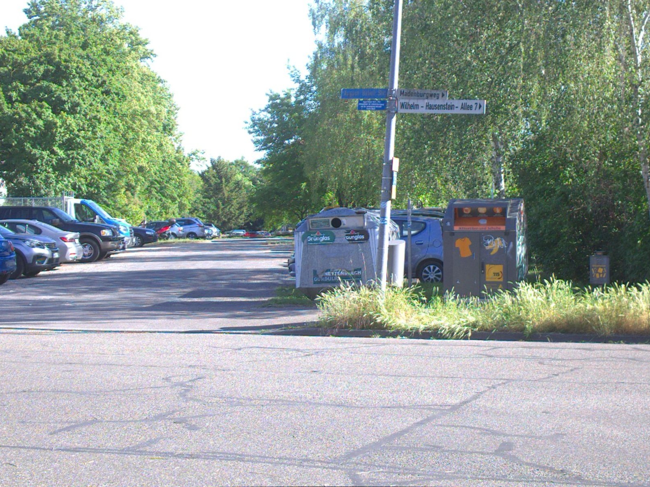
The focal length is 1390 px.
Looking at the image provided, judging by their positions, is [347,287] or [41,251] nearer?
[347,287]

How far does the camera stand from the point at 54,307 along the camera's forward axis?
24616 millimetres

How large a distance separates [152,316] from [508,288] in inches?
230

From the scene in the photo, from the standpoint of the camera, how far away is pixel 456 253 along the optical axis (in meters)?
27.8

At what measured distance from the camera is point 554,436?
9.73 metres

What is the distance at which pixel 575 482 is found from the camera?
8.29 meters

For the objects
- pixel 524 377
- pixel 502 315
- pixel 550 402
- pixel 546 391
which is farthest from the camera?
pixel 502 315

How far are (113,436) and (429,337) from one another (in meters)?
9.98

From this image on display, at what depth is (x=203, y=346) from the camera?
17.7m

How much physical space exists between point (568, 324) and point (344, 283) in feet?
18.4

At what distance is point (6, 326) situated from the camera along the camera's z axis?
22.1 metres

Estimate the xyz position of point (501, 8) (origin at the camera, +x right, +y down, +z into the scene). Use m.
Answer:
(3.94, -5.20, 30.96)

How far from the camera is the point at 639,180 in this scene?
2437 centimetres

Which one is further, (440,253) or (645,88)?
(440,253)

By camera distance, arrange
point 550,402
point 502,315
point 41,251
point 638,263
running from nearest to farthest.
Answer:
point 550,402 → point 502,315 → point 638,263 → point 41,251

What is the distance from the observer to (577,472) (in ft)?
27.5

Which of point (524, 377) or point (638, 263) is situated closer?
point (524, 377)

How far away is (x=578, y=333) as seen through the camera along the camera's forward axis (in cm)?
1872

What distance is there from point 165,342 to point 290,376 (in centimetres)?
509

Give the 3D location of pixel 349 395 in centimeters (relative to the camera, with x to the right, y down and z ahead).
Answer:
(21, 131, 1210)

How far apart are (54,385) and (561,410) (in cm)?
483

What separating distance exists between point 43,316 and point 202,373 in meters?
9.90

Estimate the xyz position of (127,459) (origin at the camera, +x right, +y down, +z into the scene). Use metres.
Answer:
(-1.28, 1.39, 9.02)
